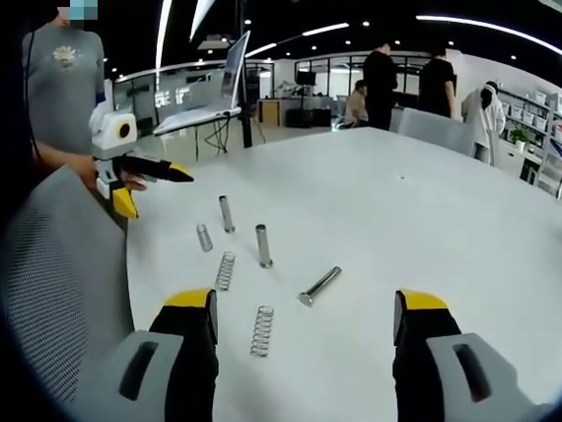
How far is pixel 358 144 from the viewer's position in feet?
2.473

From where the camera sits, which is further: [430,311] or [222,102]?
[222,102]

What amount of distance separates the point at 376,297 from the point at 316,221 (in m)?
0.161

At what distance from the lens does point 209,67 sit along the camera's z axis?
13.811ft

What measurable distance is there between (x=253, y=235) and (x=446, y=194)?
44.2 centimetres

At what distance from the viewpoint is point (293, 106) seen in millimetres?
4595

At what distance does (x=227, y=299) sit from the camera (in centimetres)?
21.3

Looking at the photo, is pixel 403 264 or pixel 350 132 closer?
pixel 403 264

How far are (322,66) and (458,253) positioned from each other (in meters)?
6.094

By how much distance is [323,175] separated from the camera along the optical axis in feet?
1.616

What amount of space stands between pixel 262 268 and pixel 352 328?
0.420 feet

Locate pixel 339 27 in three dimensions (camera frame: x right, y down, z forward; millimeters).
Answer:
(1192, -4058, 3127)

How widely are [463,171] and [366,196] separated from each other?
504 millimetres

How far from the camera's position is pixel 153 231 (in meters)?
0.326

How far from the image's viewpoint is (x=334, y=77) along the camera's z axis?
15.371 feet

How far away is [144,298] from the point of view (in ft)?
0.673

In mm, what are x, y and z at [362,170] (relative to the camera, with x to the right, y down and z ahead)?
(215, -108, 517)

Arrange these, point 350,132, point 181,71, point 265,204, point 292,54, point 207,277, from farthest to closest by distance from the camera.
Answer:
point 292,54
point 181,71
point 350,132
point 265,204
point 207,277

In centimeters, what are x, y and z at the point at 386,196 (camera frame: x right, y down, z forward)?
(21.7, -2.8, 38.9)

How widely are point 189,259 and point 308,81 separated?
16.244ft

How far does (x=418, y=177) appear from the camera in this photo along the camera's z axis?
46.6cm

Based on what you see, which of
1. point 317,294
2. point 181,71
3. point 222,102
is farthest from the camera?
point 181,71

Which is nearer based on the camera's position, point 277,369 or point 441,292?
point 277,369
